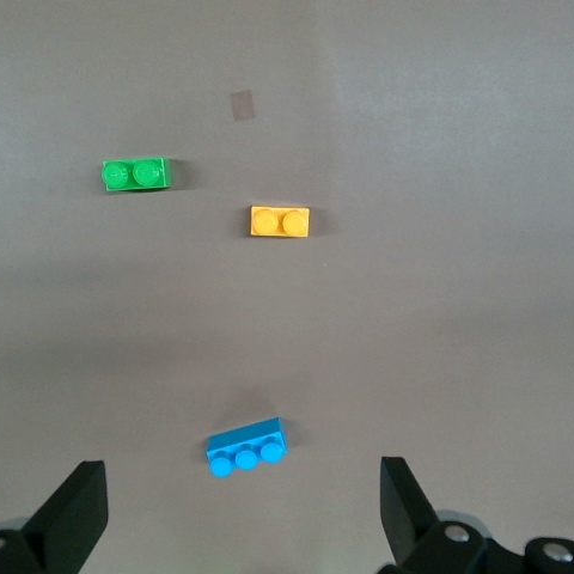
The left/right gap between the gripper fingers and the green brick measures 5.2 inches left.
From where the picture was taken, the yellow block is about 19.4 inches away.
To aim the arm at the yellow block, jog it 0.1 inches right and 4.2 inches up.
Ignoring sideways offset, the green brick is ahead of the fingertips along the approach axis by 12.8 inches.
